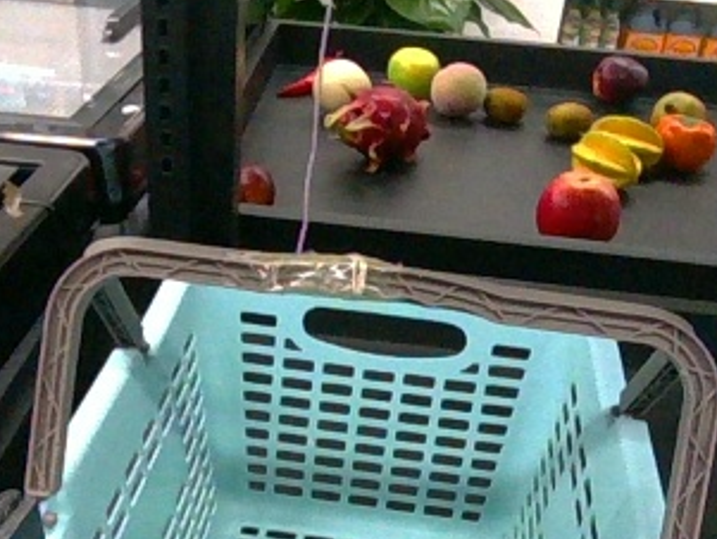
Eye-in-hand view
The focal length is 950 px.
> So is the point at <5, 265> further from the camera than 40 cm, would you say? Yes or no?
Yes
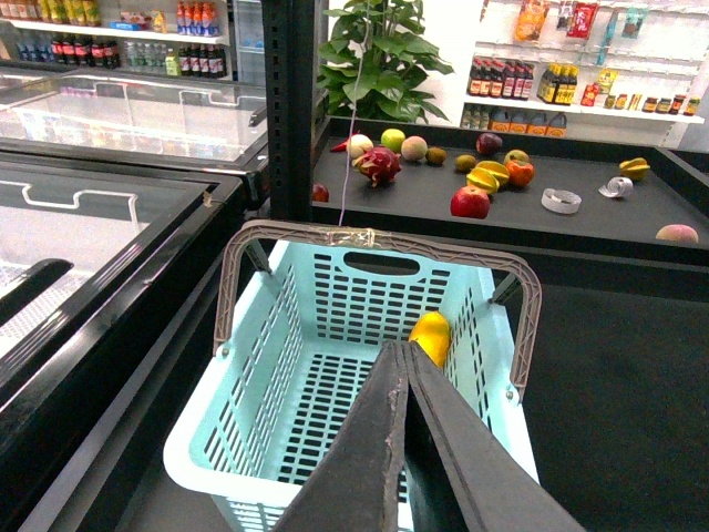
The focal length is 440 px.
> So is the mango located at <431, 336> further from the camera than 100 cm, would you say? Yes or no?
No
